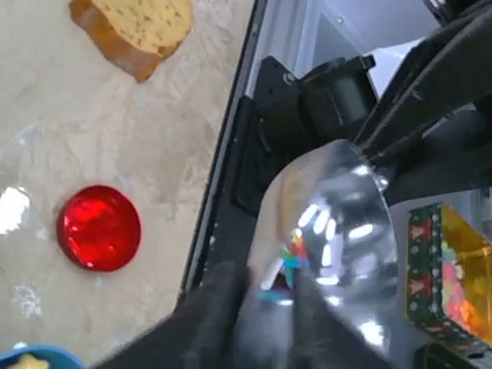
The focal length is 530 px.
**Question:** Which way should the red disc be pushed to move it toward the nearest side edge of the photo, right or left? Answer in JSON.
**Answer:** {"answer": "left"}

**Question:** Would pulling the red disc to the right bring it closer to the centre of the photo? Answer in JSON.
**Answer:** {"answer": "yes"}

